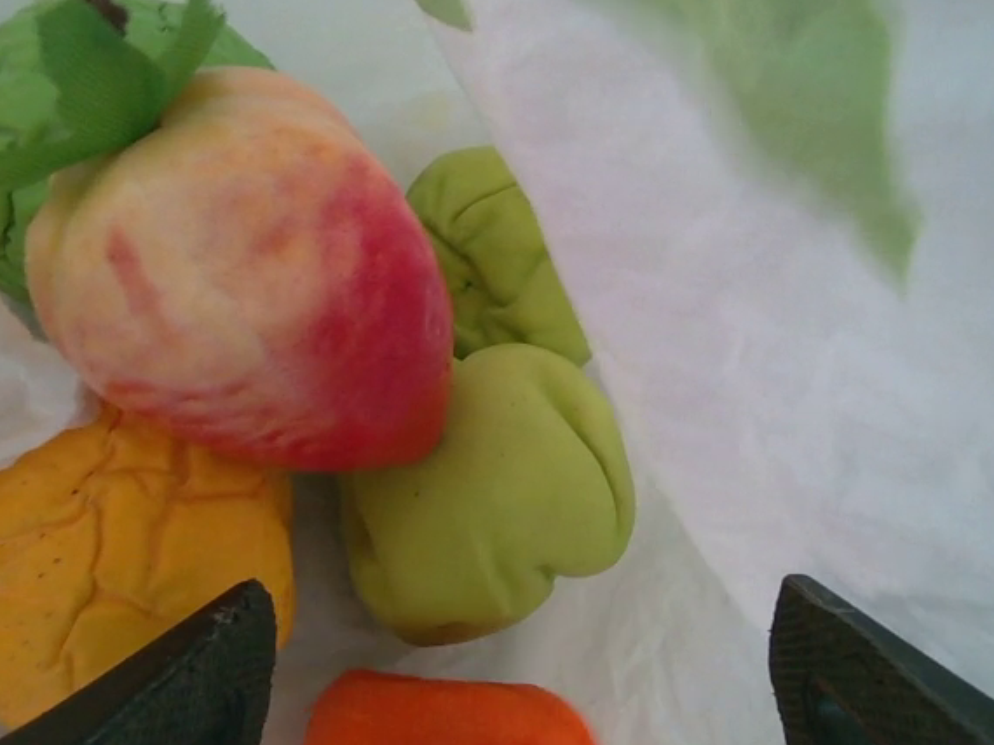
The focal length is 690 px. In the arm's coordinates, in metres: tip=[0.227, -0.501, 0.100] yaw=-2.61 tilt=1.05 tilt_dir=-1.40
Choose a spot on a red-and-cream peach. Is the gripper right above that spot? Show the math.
Red-and-cream peach: at (239, 273)
Spot straight below the gripper: (330, 659)
Offset right in the picture ~ -0.046 m
Offset up in the picture ~ 0.034 m
Picture right, in the arm's axes = (cos(yaw), sin(yaw)) = (cos(-2.61), sin(-2.61)) = (-0.862, -0.507)
Picture up, in the arm's axes = (-sin(yaw), cos(yaw)) = (0.507, -0.862)
Move = offset right * picture right + offset up * picture up = -0.046 * (-0.862, -0.507) + 0.034 * (0.507, -0.862) = (0.057, -0.006) m
New position = tip + move = (0.227, -0.501) + (0.057, -0.006) = (0.284, -0.507) m
Distance to move = sqrt(0.057**2 + (-0.006)**2) = 0.057 m
Lined up (within 0.02 m)? 0.057 >= 0.02, so no
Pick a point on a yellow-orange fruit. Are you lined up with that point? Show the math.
Yellow-orange fruit: at (117, 569)
Spot straight below the gripper: (330, 659)
Offset right in the picture ~ -0.050 m
Offset up in the picture ~ 0.006 m
Picture right, in the arm's axes = (cos(yaw), sin(yaw)) = (cos(-2.61), sin(-2.61)) = (-0.862, -0.507)
Picture up, in the arm's axes = (-sin(yaw), cos(yaw)) = (0.507, -0.862)
Move = offset right * picture right + offset up * picture up = -0.050 * (-0.862, -0.507) + 0.006 * (0.507, -0.862) = (0.046, 0.020) m
New position = tip + move = (0.227, -0.501) + (0.046, 0.020) = (0.273, -0.481) m
Distance to move = sqrt(0.046**2 + 0.020**2) = 0.050 m
Lined up (within 0.02 m)? 0.050 >= 0.02, so no
